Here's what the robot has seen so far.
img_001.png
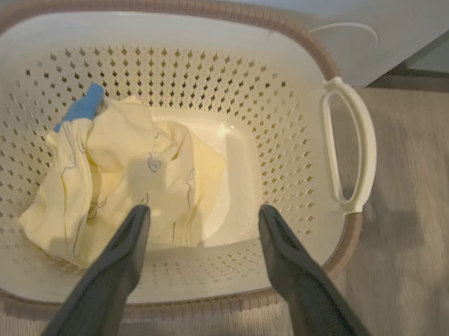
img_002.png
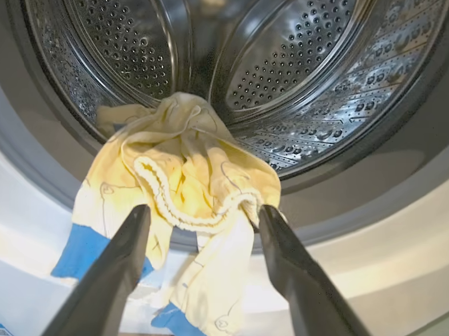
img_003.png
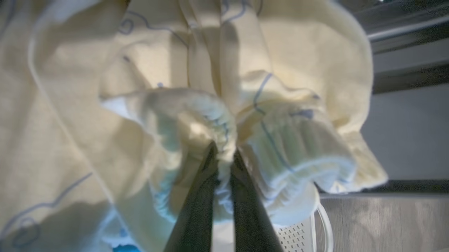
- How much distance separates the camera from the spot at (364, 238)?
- roughly 0.476 metres
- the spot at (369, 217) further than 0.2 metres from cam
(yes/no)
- yes
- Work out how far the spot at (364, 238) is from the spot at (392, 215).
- roughly 0.117 metres
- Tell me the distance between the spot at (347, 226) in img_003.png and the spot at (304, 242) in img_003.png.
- roughly 0.300 metres
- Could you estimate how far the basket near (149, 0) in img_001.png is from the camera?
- roughly 0.218 metres
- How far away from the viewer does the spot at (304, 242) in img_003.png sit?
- roughly 0.282 metres
